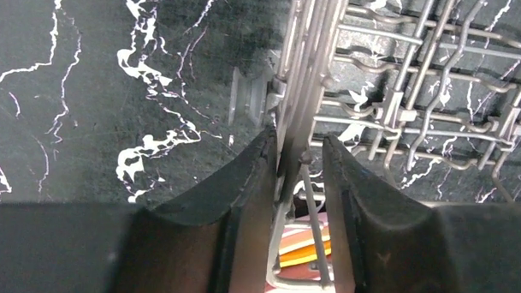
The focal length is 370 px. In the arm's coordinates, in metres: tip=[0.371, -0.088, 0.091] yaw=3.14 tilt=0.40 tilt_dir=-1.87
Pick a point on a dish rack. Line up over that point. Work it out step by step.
Dish rack: at (410, 50)
Where the gripper would land: (298, 140)
Offset right in the image ≈ 0.071 m
Offset up in the image ≈ 0.010 m
Image right, in the arm's axes = (cos(yaw), sin(yaw)) = (cos(3.14), sin(3.14)) = (-1.000, 0.002)
Image up, in the arm's axes = (-sin(yaw), cos(yaw)) = (-0.002, -1.000)
Move = offset right × image right + offset up × image up = 0.071 × (-1.000, 0.002) + 0.010 × (-0.002, -1.000) = (-0.071, -0.010) m
Goal = tip + move = (0.371, -0.088) + (-0.071, -0.010) = (0.300, -0.098) m
Length of the move = √((-0.071)² + (-0.010)²) = 0.072 m
Already lined up (within 0.02 m)? 0.072 ≥ 0.02, so no
